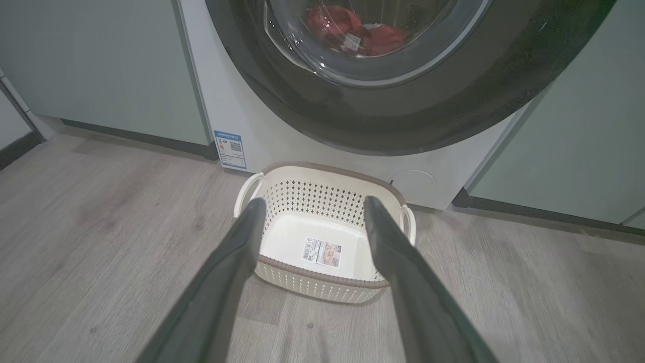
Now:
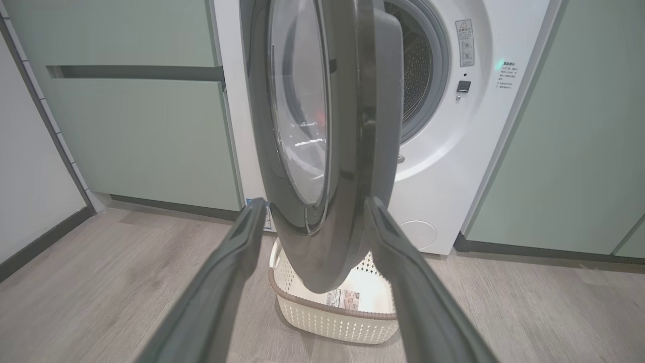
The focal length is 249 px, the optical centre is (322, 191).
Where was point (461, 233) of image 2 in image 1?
[464, 188]
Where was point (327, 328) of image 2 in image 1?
[300, 287]
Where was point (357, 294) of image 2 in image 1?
[338, 247]
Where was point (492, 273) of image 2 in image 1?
[488, 233]
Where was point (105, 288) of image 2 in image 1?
[52, 227]
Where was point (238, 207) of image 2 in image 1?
[206, 142]
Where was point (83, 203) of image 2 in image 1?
[28, 128]
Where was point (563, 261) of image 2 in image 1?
[564, 225]
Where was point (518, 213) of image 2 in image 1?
[536, 170]
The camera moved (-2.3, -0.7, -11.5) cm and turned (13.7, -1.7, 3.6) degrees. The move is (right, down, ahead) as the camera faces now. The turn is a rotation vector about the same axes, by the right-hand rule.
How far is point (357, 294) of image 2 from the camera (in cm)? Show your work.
Match in image 1: (338, 247)
Lens distortion: small
Without the rotation = (338, 247) rotated by (-13.7, 1.7, -3.6) degrees = (353, 313)
Parallax in y = 313 − 294 = 19 px
Pixels from centre = 313 − 191 = 122 px
Depth = (focal length × move down − pixels from centre × move ahead) / parallax = (249 × (-0.7) − 122 × (-11.5)) / 19 = (-174.3 − (-1403)) / 19 = 1228.7 / 19 = 64.7 cm
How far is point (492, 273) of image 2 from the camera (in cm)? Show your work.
Match in image 1: (488, 233)
Lens distortion: small
Without the rotation = (488, 233) rotated by (-13.7, 1.7, -3.6) degrees = (515, 288)
Parallax in x = 515 − 492 = 23 px
Pixels from centre = 515 − 322 = 193 px
Depth = (focal length × move right − pixels from centre × move ahead) / parallax = (249 × (-2.3) − 193 × (-11.5)) / 23 = (-572.7 − (-2219.5)) / 23 = 1646.8 / 23 = 71.6 cm
